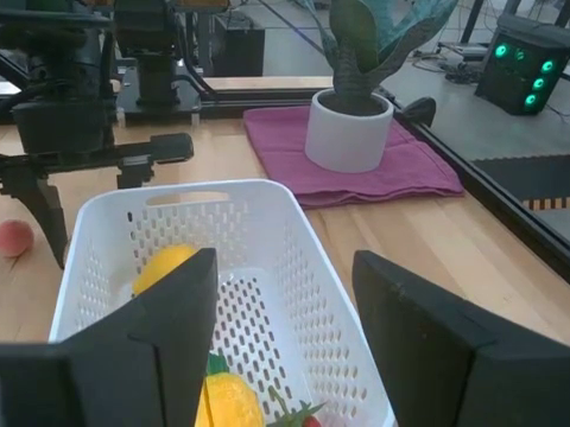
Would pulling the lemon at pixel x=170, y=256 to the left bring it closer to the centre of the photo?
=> no
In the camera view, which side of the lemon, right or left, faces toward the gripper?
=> right
